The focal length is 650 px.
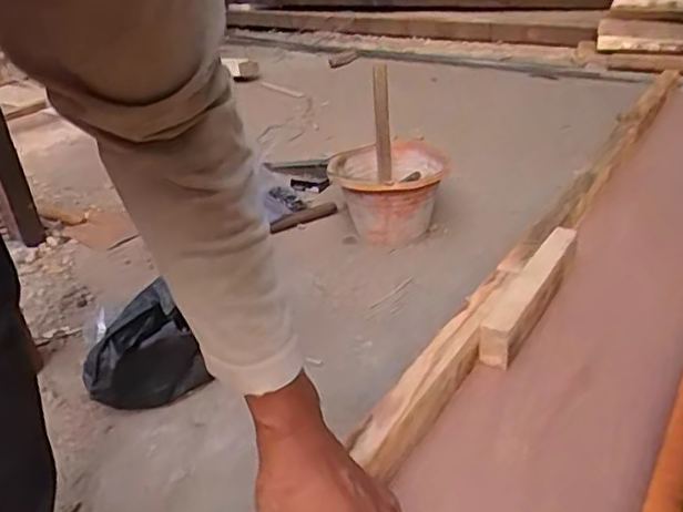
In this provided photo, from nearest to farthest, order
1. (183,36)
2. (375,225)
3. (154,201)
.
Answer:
(183,36) < (154,201) < (375,225)

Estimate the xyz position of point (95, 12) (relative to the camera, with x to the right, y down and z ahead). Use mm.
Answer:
(-112, -111, 298)

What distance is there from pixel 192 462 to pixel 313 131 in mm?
1436

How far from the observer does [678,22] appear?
226.4 centimetres

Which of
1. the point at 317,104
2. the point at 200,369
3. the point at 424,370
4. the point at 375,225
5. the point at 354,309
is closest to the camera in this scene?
the point at 424,370

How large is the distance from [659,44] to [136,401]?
6.649 ft

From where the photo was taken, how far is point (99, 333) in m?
1.16

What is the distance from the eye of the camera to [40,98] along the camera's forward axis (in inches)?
98.76

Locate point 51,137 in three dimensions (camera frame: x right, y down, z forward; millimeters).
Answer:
(-981, -399, 2204)

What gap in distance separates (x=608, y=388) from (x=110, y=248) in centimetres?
105.8

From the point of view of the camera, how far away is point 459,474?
0.67 meters

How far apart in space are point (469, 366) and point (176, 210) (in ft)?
1.61

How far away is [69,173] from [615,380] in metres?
1.85

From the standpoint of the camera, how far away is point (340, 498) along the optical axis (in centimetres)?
44.8

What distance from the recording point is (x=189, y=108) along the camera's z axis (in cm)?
37.3

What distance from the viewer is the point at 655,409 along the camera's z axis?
28.36 inches

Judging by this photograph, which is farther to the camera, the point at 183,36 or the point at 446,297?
the point at 446,297

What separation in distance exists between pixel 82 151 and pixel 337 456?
6.388ft

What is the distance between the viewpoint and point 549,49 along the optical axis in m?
2.47

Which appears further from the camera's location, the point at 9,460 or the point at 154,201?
the point at 9,460

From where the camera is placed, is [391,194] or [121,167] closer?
[121,167]

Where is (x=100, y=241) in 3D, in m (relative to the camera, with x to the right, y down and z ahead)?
(-0.552, -0.034, 1.493)

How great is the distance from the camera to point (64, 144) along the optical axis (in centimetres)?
218.8
